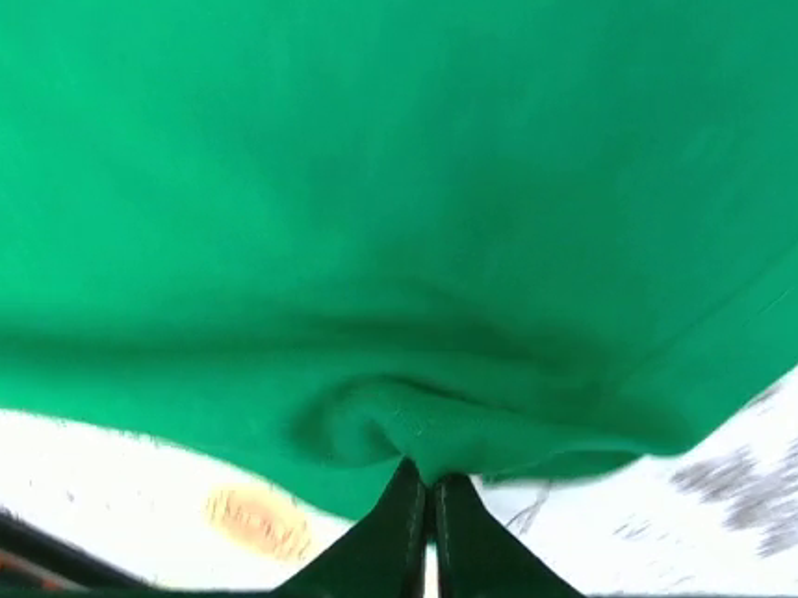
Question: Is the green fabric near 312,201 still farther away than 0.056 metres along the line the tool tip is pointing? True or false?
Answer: false

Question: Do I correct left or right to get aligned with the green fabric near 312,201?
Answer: Looks like left.

